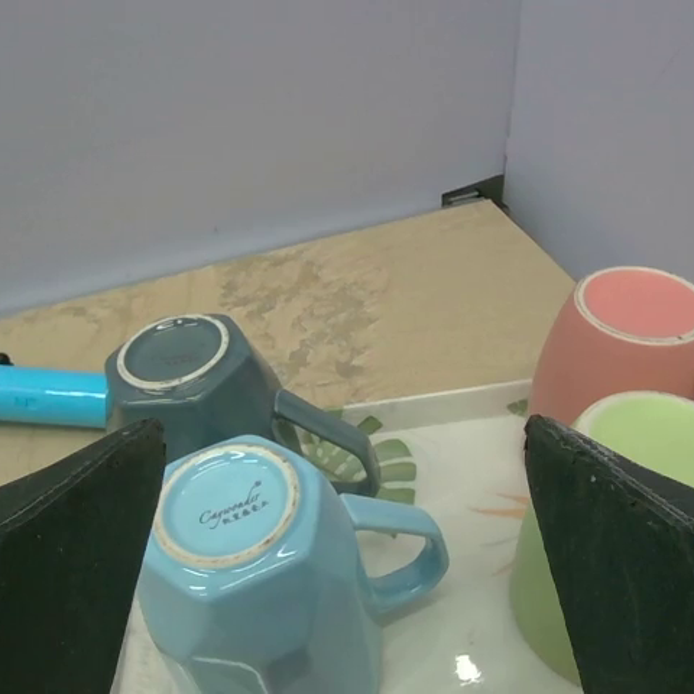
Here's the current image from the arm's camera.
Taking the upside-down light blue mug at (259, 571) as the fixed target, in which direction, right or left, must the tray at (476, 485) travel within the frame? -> Left.
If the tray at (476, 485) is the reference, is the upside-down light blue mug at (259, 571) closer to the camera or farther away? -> Closer.
